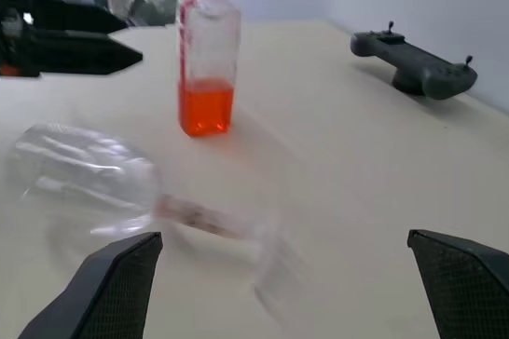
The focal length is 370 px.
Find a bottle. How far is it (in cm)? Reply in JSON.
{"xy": [208, 18], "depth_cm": 33.5}
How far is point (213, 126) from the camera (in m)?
0.407
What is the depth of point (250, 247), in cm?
28.4
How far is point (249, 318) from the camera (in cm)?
23.9
